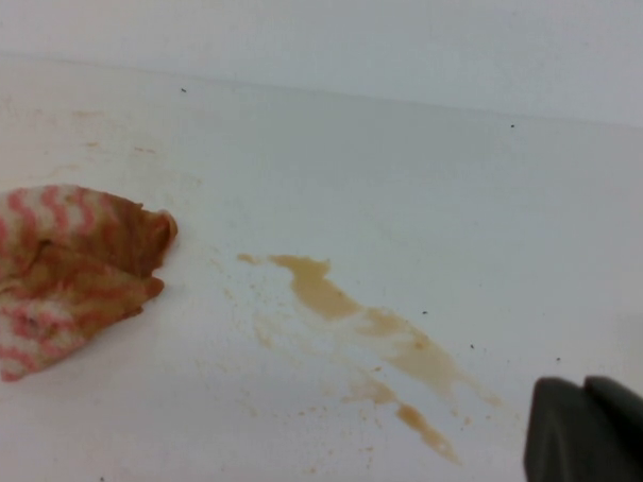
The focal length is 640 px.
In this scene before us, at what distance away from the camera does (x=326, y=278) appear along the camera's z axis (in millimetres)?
411

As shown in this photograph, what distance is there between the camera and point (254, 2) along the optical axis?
53.9 centimetres

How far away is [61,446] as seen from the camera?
29.6 cm

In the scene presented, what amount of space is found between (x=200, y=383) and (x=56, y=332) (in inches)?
3.11

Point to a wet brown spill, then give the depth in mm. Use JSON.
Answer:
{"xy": [367, 328], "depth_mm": 383}

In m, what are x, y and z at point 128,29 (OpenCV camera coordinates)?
(-0.164, -0.180, 0.547)

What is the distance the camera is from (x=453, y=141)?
1.881 ft

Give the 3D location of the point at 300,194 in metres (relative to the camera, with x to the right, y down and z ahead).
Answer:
(-0.016, -0.035, 0.477)

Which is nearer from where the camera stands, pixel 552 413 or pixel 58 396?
pixel 552 413

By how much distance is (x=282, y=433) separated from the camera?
0.318 meters

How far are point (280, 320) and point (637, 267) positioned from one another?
0.889 ft

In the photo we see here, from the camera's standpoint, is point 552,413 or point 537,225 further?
point 537,225

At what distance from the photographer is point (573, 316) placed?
41.8 cm

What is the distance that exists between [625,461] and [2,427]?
0.952 ft

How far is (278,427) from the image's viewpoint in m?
0.321

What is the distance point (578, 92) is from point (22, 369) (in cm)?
52.2

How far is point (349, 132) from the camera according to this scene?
0.559 metres

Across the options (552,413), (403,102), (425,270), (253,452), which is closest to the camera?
(552,413)

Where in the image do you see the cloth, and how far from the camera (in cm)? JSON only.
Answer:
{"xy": [70, 275], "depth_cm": 34.6}
